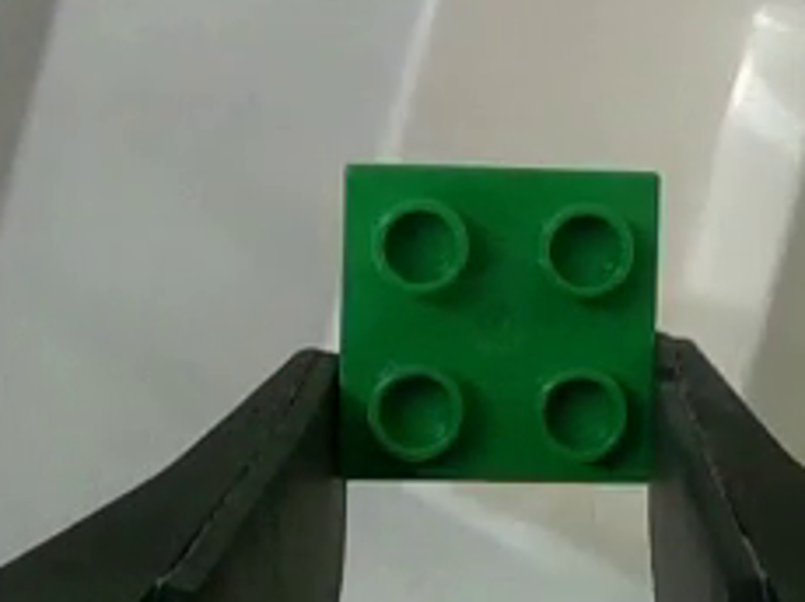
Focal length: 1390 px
The direction the white tray at (x=614, y=15) must move sideways to be horizontally centred in the image is left.
In camera directions, the white tray at (x=614, y=15) must be moved to the green two-by-two brick at (x=498, y=295) by 2.0 cm left, 5.2 cm down and 18.6 cm back.
